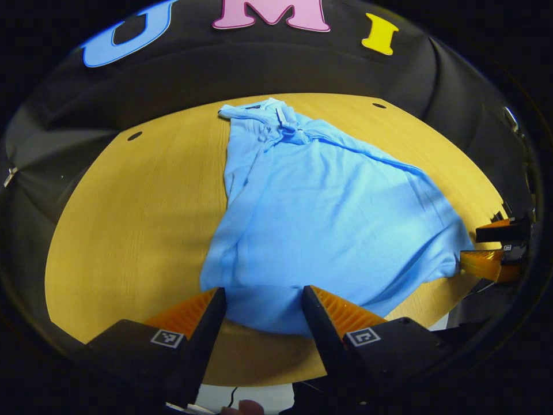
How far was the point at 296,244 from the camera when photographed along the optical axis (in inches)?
6.66

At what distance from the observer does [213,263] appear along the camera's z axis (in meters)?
0.157

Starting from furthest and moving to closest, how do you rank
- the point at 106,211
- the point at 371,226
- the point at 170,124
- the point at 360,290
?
the point at 170,124 > the point at 106,211 > the point at 371,226 > the point at 360,290

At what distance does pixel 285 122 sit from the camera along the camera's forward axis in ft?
0.905

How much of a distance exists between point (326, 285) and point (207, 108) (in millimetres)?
595

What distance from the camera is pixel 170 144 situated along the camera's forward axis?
33.1 cm

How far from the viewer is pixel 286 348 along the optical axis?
0.352ft

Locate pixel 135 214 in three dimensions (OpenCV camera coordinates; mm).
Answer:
(-202, 11, 208)

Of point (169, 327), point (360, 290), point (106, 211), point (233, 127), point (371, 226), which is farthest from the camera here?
point (233, 127)

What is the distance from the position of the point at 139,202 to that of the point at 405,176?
1.339 ft

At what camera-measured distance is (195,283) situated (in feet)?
0.489

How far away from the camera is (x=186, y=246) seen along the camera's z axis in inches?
6.92

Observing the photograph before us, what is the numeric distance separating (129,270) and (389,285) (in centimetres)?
27.8

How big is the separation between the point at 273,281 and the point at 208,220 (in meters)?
0.105

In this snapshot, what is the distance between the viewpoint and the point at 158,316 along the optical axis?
0.075 meters

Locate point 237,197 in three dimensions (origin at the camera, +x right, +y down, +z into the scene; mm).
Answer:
(-44, -12, 204)

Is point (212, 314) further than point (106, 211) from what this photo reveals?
No

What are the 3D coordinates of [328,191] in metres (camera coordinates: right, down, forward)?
(0.061, -0.022, 0.213)

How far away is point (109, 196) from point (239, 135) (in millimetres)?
283

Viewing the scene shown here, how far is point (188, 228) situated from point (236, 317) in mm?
123

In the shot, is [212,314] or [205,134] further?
[205,134]

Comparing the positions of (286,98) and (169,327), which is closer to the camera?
(169,327)

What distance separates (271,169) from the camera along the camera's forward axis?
0.238 m
